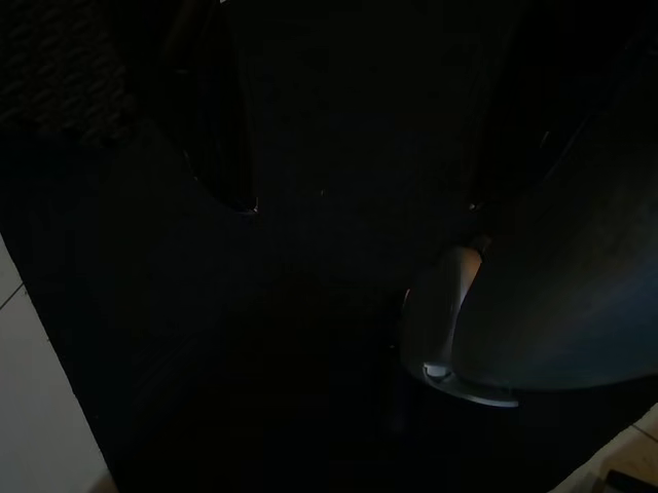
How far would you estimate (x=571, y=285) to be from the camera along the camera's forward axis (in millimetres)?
166

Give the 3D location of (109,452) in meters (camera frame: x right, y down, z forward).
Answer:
(-0.327, 0.314, 0.618)

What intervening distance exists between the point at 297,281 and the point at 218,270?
11.9 centimetres

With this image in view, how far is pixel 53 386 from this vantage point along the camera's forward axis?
22.84 inches

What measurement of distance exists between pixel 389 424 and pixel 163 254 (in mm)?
407

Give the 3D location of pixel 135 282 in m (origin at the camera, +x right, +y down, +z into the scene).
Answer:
(-0.290, 0.062, 0.620)

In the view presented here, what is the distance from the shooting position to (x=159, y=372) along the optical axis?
0.616 m

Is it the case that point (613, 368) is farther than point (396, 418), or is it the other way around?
point (396, 418)

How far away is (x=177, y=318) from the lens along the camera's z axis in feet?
2.029

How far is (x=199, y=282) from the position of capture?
0.620 meters

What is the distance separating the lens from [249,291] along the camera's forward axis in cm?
62.3

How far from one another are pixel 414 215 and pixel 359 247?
0.096m

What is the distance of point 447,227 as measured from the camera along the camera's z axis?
595mm

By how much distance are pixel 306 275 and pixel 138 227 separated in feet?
0.853

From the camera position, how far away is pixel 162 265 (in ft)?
2.033

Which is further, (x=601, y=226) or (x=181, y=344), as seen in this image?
(x=181, y=344)

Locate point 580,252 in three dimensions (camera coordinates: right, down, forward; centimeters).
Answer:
(10.2, 0.4, 16.9)

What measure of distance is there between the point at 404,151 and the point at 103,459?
642 millimetres

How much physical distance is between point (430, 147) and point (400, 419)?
394 mm

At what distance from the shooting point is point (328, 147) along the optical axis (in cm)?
63.3

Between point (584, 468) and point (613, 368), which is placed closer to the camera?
point (613, 368)
